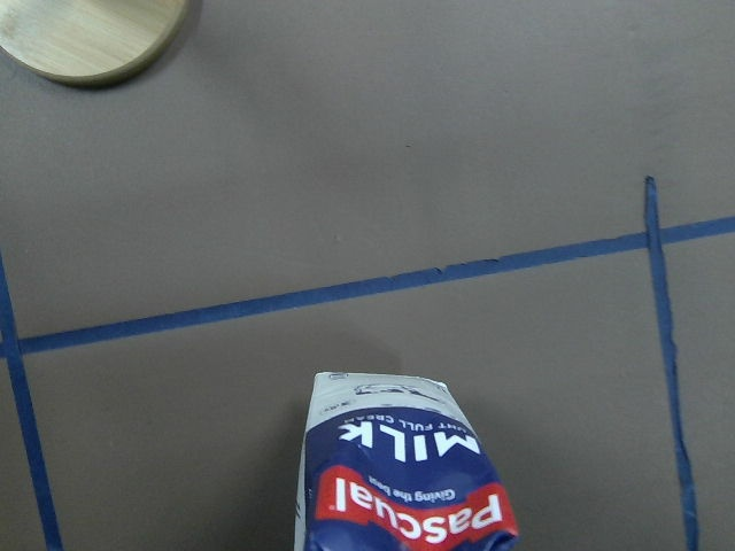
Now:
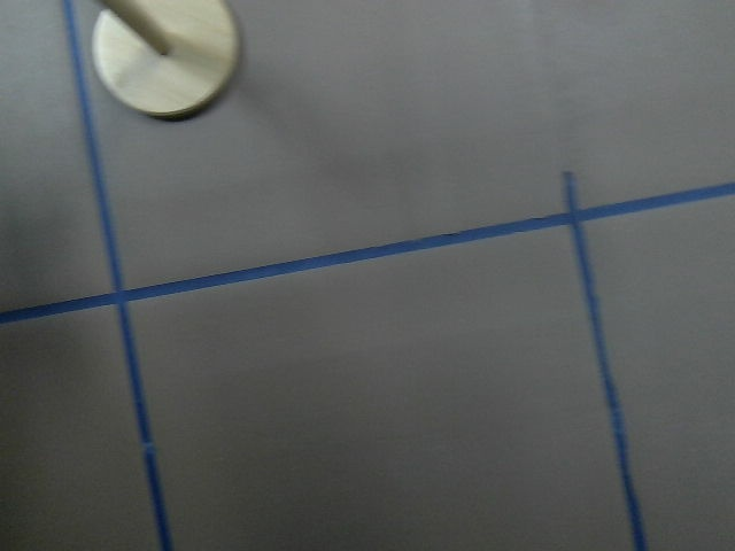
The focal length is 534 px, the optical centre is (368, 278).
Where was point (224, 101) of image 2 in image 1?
[167, 62]
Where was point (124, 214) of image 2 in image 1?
[17, 225]
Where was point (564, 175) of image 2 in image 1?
[644, 181]
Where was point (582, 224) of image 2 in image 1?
[663, 248]
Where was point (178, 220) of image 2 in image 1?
[99, 236]
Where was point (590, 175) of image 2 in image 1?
[674, 183]
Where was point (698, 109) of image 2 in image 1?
out of view
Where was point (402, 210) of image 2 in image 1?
[424, 226]
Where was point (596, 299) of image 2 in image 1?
[677, 347]
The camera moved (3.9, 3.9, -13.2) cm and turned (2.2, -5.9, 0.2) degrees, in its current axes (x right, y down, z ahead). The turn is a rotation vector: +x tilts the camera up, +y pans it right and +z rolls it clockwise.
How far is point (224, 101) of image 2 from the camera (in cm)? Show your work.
Match in image 1: (167, 62)
Lens distortion: small
Corrected for the turn = (167, 62) rotated by (-2.2, 5.9, -0.2) degrees = (229, 93)
Shift in y = 93 - 101 = -8 px, too small to triangulate
Depth ≈ 46.8 cm
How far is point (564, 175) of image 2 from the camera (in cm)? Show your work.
Match in image 1: (644, 181)
Lens distortion: small
Corrected for the turn = (644, 181) rotated by (-2.2, 5.9, -0.2) degrees = (715, 196)
Shift in x = 715 - 564 = 151 px
Pixels from centre = 715 - 368 = 347 px
Depth = (focal length × move right - pixels from centre × move ahead) / shift = (534 × 3.9 - 347 × (-13.2)) / 151 = (2082.6 - (-4580.4)) / 151 = 6663 / 151 = 44.1 cm
